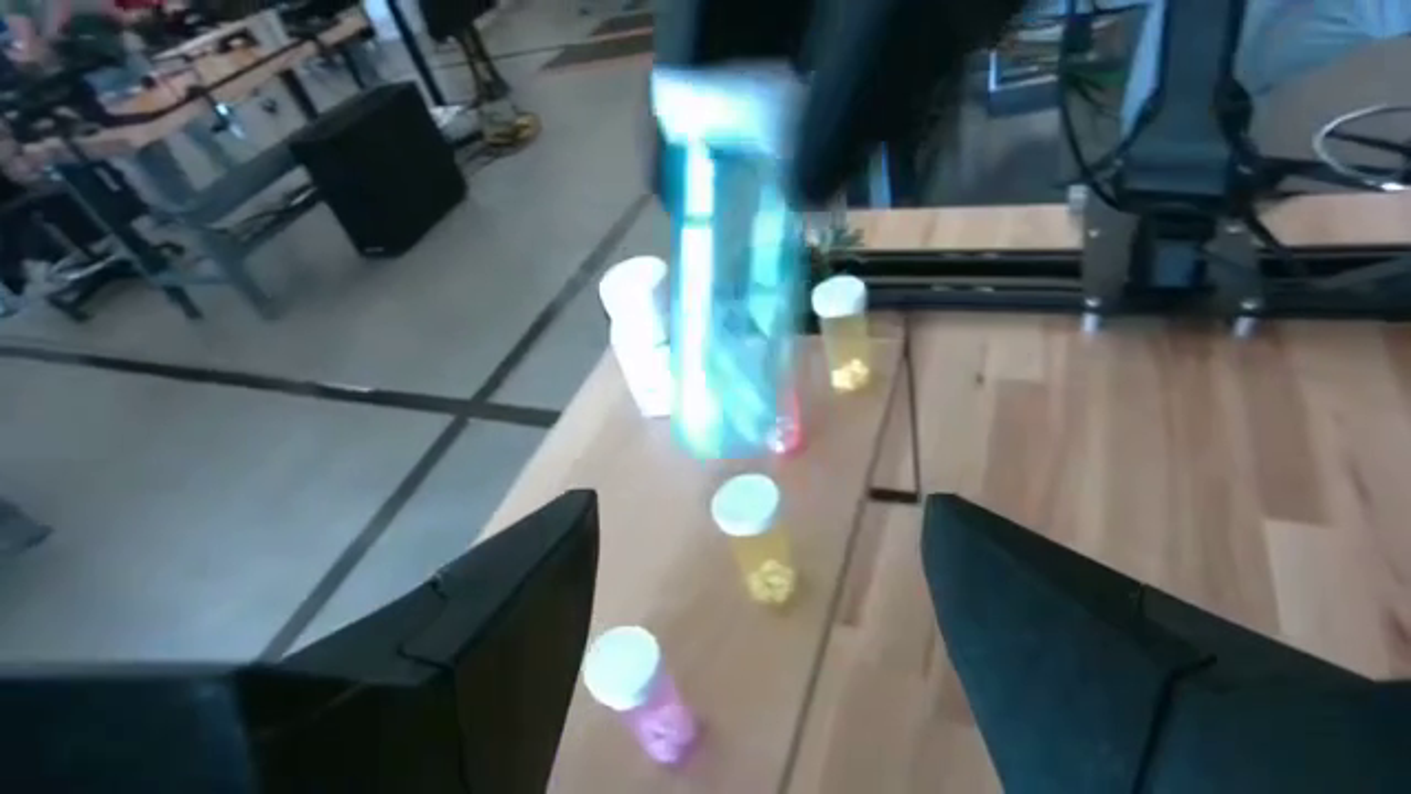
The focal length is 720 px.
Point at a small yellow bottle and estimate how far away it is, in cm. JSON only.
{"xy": [746, 497], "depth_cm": 28.3}
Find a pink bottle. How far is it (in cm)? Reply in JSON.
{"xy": [629, 682], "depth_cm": 23.7}
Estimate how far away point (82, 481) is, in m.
2.47
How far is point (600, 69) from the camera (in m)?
4.76
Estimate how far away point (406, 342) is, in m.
2.68
